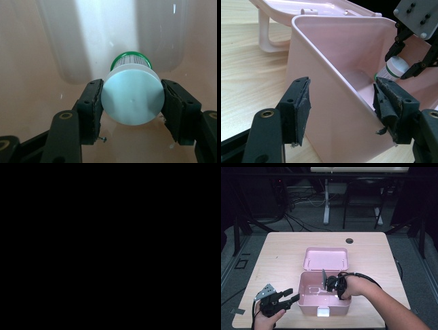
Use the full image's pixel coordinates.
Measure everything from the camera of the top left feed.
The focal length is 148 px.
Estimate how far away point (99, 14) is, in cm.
14.4
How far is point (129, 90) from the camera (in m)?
0.08
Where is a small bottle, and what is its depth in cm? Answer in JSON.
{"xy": [132, 94], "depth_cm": 7.7}
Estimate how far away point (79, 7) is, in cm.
14.0
